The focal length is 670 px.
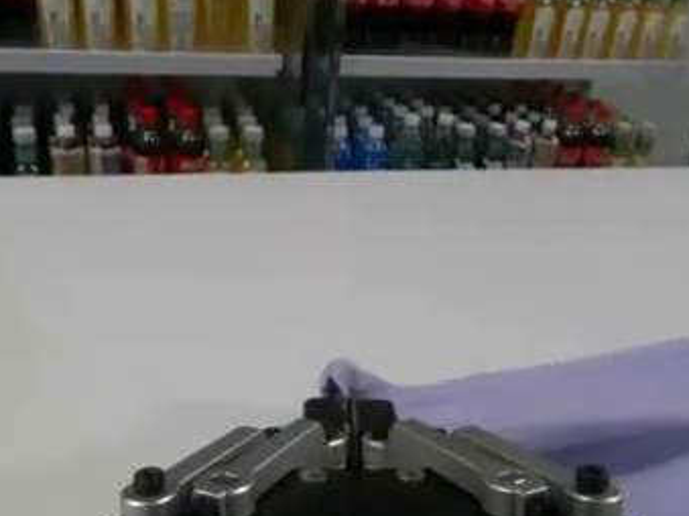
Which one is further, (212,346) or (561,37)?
(561,37)

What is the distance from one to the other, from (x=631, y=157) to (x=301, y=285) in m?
1.51

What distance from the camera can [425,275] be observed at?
16.71 inches

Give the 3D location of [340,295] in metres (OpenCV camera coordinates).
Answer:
(-0.003, 0.022, 0.392)

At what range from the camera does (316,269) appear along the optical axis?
0.42 m

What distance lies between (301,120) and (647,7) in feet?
2.83

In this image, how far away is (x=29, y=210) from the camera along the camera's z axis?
1.427 feet

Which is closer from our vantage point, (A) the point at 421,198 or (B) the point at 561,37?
(A) the point at 421,198

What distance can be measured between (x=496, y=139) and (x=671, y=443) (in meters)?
1.30

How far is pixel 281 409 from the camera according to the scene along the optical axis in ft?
1.00

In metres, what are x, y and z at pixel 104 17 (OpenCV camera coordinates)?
(-0.427, -0.427, 1.157)

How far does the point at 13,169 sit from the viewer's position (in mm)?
1240

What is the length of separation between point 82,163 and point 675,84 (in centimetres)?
140.3

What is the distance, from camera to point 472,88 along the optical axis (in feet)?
5.71

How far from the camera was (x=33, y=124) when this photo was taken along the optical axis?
50.51 inches

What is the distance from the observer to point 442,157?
1.51 meters

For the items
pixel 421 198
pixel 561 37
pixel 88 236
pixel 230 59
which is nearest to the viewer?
pixel 88 236

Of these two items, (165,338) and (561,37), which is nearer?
(165,338)

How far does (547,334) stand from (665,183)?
30.6 cm

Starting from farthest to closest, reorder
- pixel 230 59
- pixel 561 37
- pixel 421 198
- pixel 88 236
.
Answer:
1. pixel 561 37
2. pixel 230 59
3. pixel 421 198
4. pixel 88 236

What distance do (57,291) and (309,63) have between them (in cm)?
94.9

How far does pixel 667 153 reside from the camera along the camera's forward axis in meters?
1.72

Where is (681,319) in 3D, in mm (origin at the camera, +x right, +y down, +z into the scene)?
(203, 37, 415)
